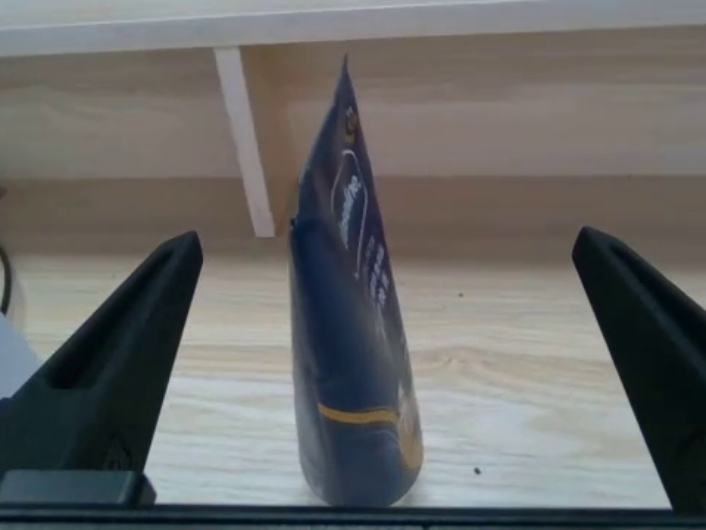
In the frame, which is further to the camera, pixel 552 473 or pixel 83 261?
pixel 83 261

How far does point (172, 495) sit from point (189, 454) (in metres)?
0.024

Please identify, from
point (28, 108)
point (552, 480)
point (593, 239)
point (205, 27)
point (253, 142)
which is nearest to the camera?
point (593, 239)

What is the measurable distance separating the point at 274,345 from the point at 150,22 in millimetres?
223

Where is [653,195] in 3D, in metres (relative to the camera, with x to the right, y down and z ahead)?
(0.261, -0.060, 0.412)

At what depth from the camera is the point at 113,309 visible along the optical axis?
0.298 feet

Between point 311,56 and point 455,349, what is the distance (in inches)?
9.95

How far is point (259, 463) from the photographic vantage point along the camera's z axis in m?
0.258

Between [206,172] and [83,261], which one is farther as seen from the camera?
[206,172]

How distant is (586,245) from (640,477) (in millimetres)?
186

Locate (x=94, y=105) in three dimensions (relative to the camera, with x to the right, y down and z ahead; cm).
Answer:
(-24.9, -15.4, 46.6)

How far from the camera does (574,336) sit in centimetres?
30.5

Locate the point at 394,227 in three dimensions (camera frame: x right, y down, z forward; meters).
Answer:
(0.036, -0.031, 0.402)

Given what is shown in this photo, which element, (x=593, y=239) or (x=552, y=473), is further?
(x=552, y=473)

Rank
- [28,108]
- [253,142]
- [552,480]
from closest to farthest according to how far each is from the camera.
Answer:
[552,480], [253,142], [28,108]

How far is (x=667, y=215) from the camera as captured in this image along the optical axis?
389 millimetres

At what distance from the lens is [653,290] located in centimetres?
9.6

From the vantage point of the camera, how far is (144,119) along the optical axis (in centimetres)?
46.8

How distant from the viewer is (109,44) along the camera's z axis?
0.318 meters

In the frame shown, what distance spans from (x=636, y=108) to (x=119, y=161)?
488 mm

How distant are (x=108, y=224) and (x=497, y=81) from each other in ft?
1.197

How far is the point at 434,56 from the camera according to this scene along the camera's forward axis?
0.378 metres

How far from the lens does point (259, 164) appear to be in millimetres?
376
